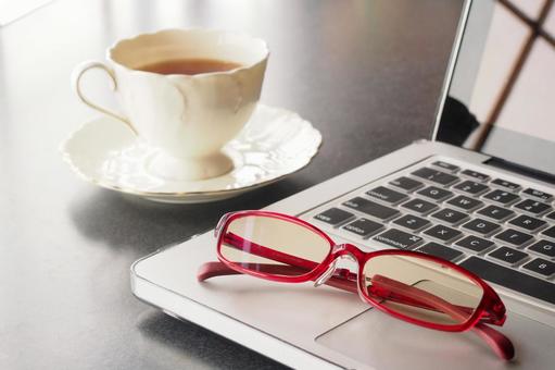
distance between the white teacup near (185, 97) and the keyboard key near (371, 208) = 0.119 m.
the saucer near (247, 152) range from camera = 0.777 m.
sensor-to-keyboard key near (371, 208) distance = 0.666 m.
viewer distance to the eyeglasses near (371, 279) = 0.582 m.
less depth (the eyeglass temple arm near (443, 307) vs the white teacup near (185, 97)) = The eyeglass temple arm.
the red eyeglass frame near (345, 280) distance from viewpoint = 0.591 m.
